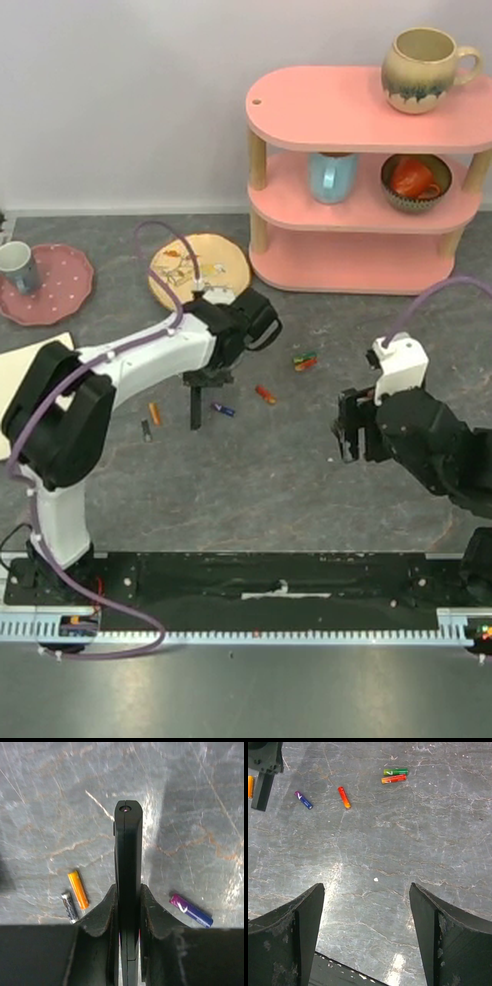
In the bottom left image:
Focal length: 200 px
Please give distance of the orange battery near x=78, y=889 from the dark silver-capped battery near x=69, y=906. (in inches) Round it. Tell me briefly.
=> About 1 inch apart.
Depth ordering question: the remote control near x=128, y=859 in front of the point at x=209, y=836 relative to the camera? Reply YES or NO.
=> YES
Now determine: the dark silver-capped battery near x=69, y=906 or the purple-blue battery near x=191, y=909, which is farther from the camera? Answer in a sentence.
=> The farther one is the dark silver-capped battery.
distance camera the orange battery near x=78, y=889
(in inches) Round it. Answer in a sentence.
=> Its depth is about 9 inches.
What's the depth of the point at x=141, y=915 in this frame? (in inches) Round it. Answer in a sentence.
=> I'd say 4 inches.
